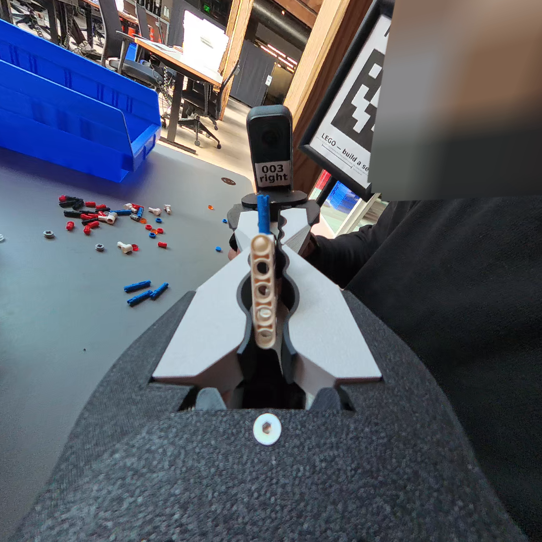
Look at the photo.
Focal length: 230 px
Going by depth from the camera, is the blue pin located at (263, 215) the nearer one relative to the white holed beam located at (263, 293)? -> no
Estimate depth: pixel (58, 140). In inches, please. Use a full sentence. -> Pixel (58, 140) is at a depth of 11.6 inches.
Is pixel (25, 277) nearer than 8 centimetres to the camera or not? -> no
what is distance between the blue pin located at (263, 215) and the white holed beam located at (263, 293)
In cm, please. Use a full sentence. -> In the real scene, the blue pin located at (263, 215) and the white holed beam located at (263, 293) are separated by 4.4 centimetres, point to point.
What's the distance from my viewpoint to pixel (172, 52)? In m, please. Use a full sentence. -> Looking through the camera, pixel (172, 52) is about 2.382 metres away.
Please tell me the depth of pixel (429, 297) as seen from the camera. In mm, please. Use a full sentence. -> Pixel (429, 297) appears at a camera distance of 243 millimetres.
